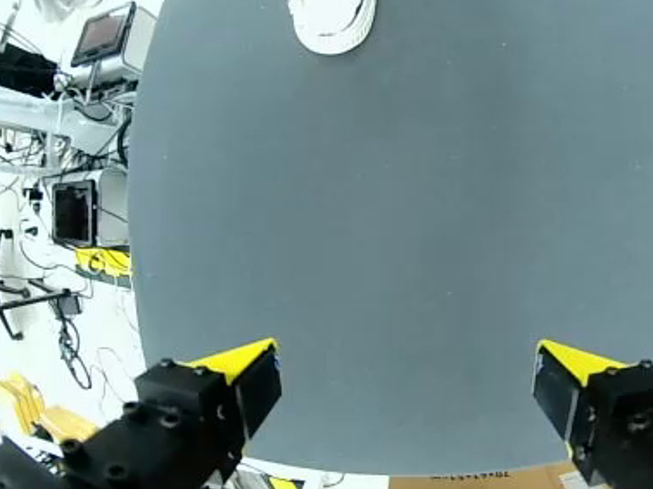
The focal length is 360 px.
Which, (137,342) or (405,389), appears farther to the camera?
(137,342)

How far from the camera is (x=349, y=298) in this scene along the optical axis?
0.337 m

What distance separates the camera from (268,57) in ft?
1.104

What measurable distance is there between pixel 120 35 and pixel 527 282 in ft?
4.077

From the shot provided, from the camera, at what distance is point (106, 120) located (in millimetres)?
1072

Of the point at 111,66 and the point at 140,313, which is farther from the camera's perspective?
the point at 111,66

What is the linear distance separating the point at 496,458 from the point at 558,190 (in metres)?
0.297

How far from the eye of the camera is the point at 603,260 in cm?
27.8

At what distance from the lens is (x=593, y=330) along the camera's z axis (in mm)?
287

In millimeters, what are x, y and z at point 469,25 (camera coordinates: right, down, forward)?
(132, -215, 288)

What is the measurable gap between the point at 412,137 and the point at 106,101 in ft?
4.040

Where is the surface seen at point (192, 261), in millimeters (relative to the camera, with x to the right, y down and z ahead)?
(-145, 21, 373)

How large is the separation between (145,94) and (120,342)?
139.2 centimetres

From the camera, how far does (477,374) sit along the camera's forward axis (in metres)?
0.318

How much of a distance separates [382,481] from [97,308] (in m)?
1.382

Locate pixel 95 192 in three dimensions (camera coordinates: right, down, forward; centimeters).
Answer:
(-70.6, -12.9, 92.7)

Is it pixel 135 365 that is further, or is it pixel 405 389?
pixel 135 365

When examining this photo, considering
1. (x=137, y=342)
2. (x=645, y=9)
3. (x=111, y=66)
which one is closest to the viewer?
(x=645, y=9)

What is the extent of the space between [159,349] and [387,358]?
270 mm

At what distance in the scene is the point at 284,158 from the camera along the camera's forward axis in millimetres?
340

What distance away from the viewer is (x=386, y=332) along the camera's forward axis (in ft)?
1.090

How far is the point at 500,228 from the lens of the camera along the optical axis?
0.300 m

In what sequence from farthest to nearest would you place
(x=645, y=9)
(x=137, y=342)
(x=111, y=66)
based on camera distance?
(x=137, y=342)
(x=111, y=66)
(x=645, y=9)
